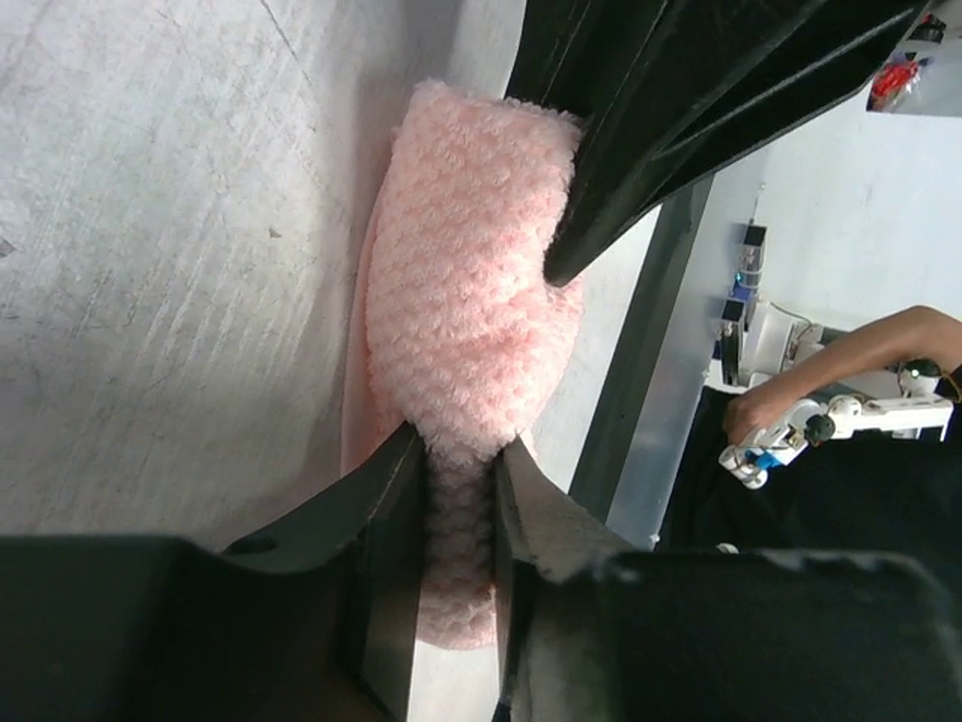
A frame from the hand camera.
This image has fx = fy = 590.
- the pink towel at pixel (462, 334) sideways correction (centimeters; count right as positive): 0.2
